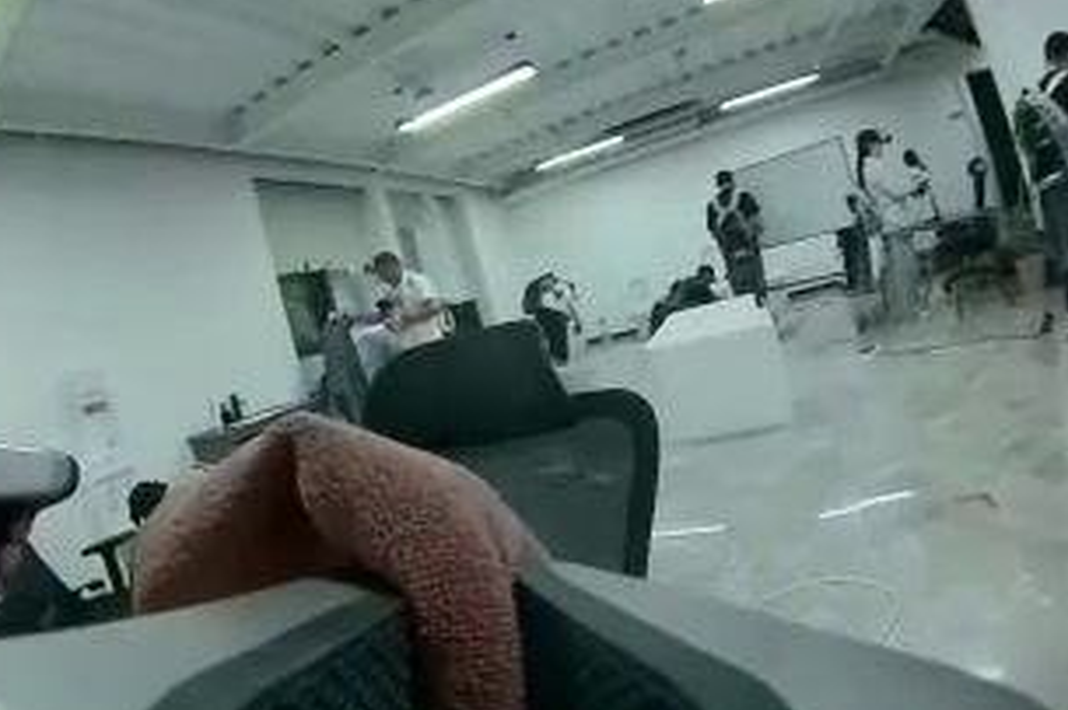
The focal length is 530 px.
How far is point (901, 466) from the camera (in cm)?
185.6
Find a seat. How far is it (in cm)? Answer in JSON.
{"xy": [484, 400], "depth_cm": 76.9}
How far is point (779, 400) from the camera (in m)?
2.803
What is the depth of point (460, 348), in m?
0.809
